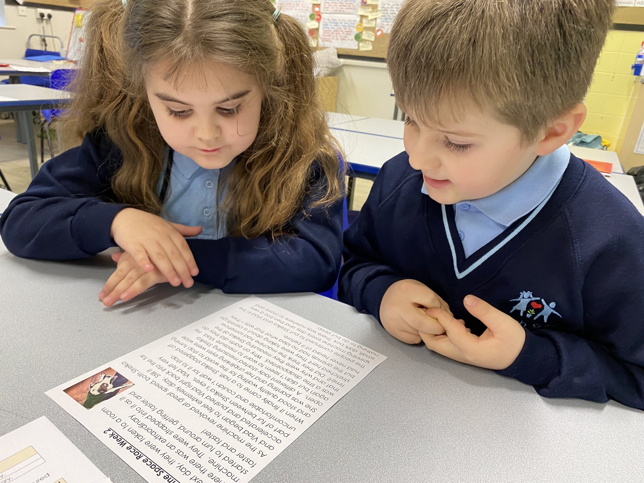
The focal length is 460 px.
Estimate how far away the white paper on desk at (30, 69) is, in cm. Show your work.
Edge pixels: (4, 69), (50, 72)
Actual size ≈ 30.5 cm
Size in pixels = √((50 - 4)² + (72 - 69)²) = 46 px
Distance from the camera = focal length × actual size / size in pixels = 460 × 30.5 / 46 = 305.0 cm
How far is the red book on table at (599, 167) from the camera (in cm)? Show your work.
Edge pixels: (583, 159), (612, 163)
Actual size ≈ 10.9 cm
Size in pixels = √((612 - 583)² + (163 - 159)²) = 29 px
Distance from the camera = focal length × actual size / size in pixels = 460 × 10.9 / 29 = 172.9 cm
